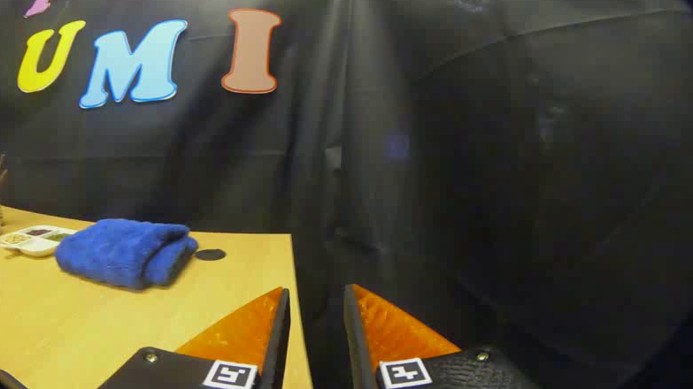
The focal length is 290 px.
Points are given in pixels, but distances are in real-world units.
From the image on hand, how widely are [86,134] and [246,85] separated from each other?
1.461ft

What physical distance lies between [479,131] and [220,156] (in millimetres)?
546

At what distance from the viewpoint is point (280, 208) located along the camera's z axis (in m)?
0.656

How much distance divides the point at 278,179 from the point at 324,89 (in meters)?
0.259

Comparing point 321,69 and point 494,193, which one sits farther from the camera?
point 321,69

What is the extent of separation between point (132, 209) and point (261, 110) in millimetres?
418

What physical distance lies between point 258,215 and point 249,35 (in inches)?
19.63

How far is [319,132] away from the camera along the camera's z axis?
0.639m

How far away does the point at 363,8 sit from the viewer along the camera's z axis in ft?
1.777

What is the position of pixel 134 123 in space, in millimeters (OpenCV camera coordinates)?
(-493, -184, 526)

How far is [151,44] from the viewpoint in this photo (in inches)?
19.46

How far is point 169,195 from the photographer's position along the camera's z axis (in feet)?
1.905

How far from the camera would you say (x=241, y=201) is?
0.628 metres

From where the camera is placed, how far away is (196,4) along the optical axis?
50.5cm

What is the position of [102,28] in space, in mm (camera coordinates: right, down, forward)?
(-638, -495, 422)

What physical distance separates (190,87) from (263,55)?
19.2 cm

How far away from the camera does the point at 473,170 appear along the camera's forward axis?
49.9cm

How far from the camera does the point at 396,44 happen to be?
1.818ft

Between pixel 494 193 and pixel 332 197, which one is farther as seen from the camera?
pixel 332 197

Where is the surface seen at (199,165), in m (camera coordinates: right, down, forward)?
(-0.333, -0.071, 0.595)
